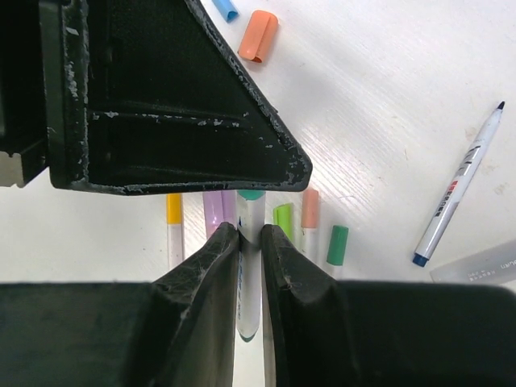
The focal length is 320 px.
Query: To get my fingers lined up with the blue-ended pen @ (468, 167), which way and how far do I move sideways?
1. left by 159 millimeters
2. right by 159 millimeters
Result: 2.
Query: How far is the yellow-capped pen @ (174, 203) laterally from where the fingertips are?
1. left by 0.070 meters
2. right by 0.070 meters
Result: 1.
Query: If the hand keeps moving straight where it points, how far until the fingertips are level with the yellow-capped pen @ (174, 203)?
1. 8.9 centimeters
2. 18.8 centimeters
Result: 1.
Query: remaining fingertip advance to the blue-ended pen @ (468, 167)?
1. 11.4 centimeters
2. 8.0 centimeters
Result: 2.
